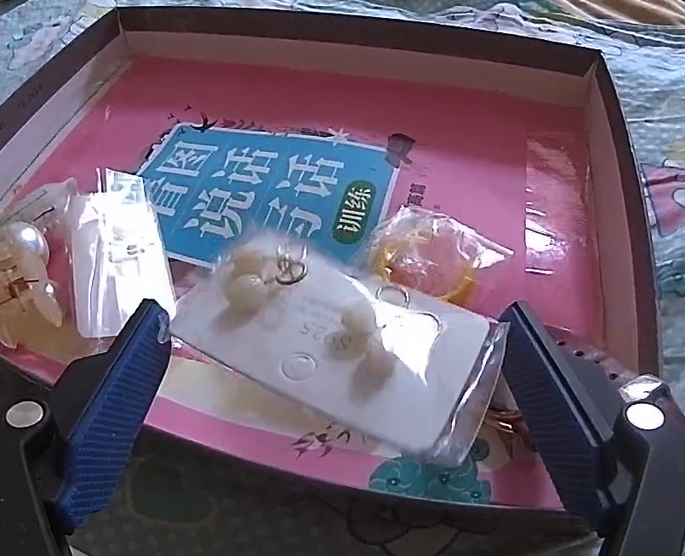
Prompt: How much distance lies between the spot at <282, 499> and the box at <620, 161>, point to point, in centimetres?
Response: 18

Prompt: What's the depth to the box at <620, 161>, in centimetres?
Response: 19

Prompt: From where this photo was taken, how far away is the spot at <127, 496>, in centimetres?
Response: 15

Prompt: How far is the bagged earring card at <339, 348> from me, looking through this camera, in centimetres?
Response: 11

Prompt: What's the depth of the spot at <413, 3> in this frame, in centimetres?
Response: 33

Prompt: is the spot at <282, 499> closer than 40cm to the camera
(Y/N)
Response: Y

